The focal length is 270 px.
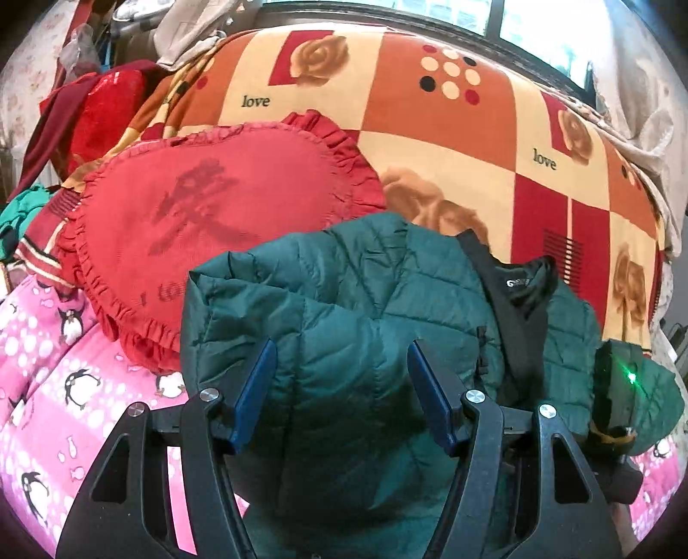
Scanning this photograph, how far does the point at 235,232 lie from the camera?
253mm

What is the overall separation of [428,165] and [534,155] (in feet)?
0.69

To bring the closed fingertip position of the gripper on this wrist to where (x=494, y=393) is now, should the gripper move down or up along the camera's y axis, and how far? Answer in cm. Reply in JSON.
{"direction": "down", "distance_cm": 8.1}

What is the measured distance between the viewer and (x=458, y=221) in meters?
0.35

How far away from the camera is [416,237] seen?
296mm

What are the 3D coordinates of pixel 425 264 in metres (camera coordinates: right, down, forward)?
(0.095, -0.020, 0.284)

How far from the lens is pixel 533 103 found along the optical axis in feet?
1.02

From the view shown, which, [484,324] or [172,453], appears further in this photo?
[484,324]

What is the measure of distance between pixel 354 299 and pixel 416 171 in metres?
0.23

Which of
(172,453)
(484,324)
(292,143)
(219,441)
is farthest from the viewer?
(292,143)

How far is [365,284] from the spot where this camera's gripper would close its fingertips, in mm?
133

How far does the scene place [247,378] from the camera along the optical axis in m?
0.09

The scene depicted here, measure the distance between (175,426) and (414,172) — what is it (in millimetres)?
395

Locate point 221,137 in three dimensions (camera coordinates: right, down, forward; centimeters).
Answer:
(-15.9, -19.3, 28.9)

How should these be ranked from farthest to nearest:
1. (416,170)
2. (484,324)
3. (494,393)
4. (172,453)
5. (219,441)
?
(416,170) → (484,324) → (494,393) → (172,453) → (219,441)

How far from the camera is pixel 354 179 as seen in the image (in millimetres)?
368

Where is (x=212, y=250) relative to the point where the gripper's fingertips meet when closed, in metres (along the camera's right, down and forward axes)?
(-0.127, -0.066, 0.109)

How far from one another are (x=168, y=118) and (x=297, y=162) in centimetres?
32.1

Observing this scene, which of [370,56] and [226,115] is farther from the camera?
[226,115]

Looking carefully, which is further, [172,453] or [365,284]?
[365,284]

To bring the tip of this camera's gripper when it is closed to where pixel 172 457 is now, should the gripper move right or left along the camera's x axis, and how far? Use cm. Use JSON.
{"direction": "left", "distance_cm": 13.2}

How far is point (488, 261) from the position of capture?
0.969 ft

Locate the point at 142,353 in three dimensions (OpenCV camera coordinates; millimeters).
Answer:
(-207, 74, 213)

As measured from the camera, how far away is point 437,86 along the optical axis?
0.33 meters

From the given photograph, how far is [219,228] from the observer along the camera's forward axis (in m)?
0.25

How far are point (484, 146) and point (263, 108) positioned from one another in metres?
0.38
